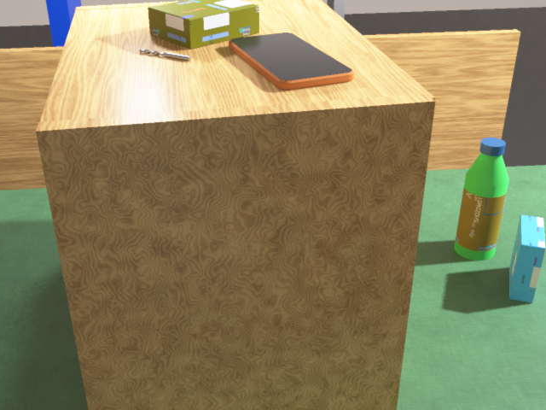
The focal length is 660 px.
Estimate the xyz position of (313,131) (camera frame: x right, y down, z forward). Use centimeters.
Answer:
(3.1, -5.6, 50.7)

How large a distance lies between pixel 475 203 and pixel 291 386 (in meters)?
0.390

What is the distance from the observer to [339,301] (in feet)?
1.946

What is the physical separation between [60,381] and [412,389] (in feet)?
1.240

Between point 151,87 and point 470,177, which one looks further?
point 470,177

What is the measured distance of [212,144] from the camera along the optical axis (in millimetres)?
497

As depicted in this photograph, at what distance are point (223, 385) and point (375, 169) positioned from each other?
9.83 inches

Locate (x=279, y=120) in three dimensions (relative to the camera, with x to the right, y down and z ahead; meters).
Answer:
(0.005, -0.064, 0.497)

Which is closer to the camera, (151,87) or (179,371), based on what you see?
(151,87)

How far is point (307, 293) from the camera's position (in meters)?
0.582

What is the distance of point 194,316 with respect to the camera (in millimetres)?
571

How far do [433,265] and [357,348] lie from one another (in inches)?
12.45

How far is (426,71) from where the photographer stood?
1303mm

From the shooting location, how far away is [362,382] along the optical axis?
0.647 m

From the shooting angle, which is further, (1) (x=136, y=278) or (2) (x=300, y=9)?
(2) (x=300, y=9)

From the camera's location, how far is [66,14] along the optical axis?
2562 millimetres

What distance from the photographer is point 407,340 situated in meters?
0.771
